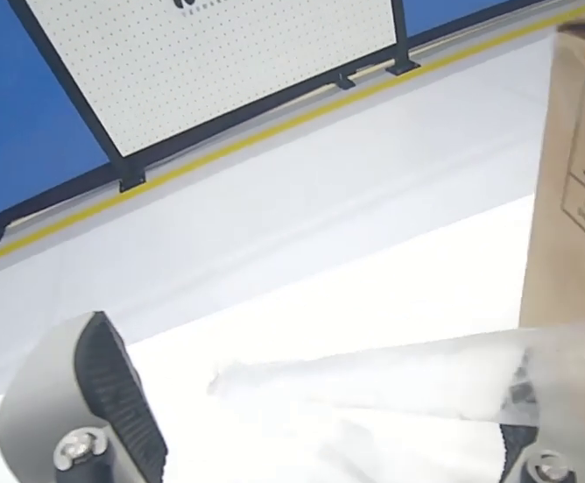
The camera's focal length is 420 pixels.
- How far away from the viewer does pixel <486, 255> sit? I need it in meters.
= 0.291
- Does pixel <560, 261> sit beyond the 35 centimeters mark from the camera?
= no
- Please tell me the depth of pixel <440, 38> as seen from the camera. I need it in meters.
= 2.312
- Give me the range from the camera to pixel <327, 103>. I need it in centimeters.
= 223.4
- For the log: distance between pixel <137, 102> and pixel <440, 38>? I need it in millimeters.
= 1531
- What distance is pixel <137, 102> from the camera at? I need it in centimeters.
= 205.2
